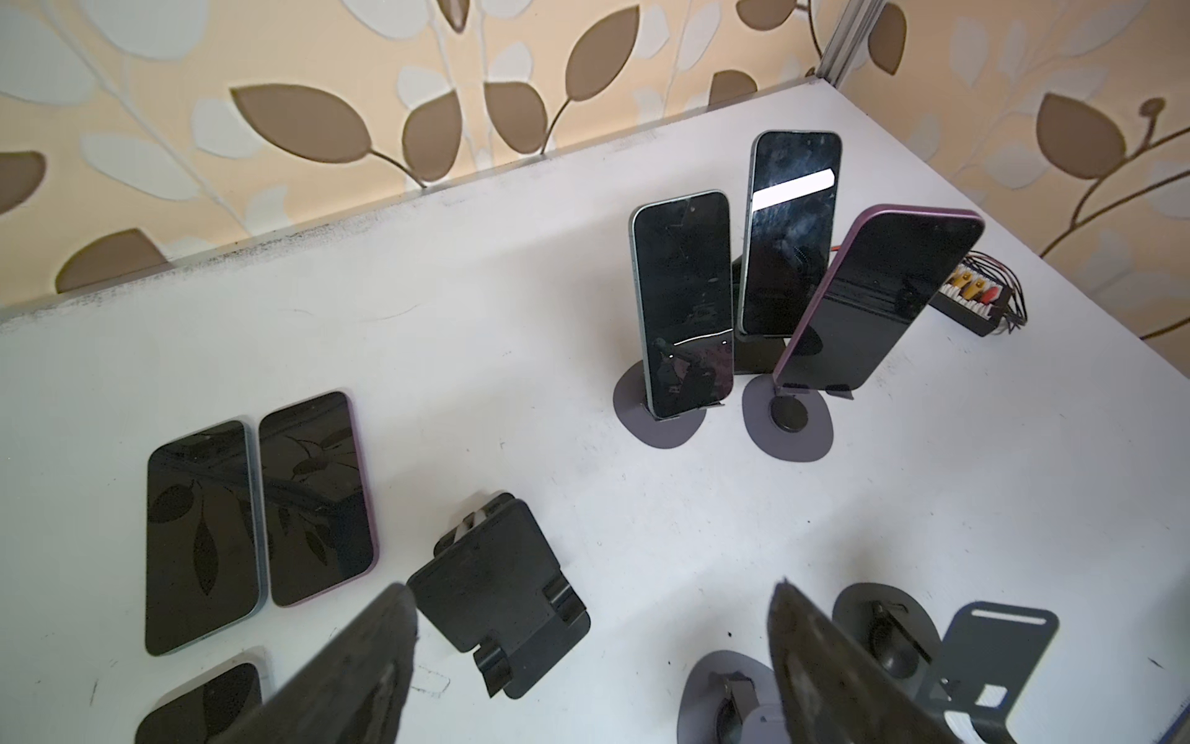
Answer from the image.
Q1. how big is the dark phone at [682, 302] lengthwise
A1. 5.7 inches

Q2. I'm trying to tell which is farther from the camera, the empty black folding stand at [499, 599] or the dark phone at [682, 302].
A2. the dark phone

